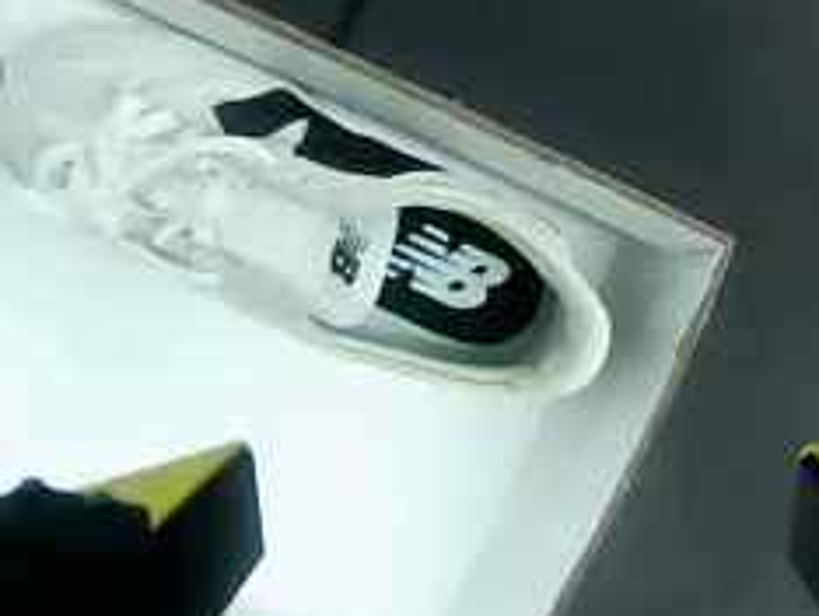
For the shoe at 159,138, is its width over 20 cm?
No.
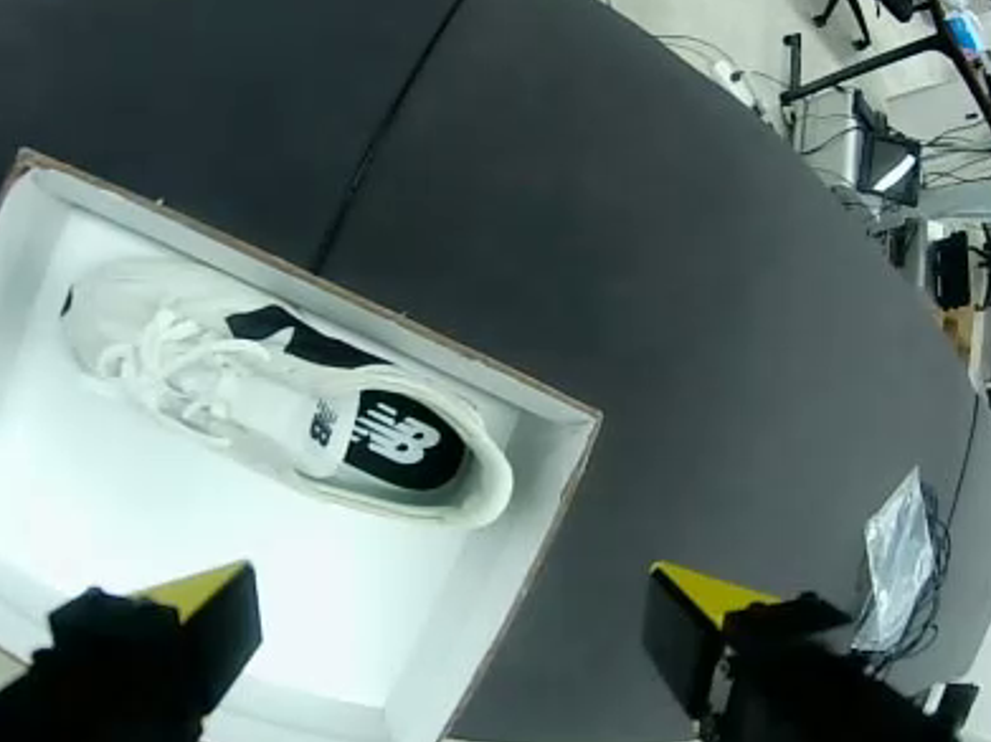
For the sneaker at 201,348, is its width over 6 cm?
Yes.
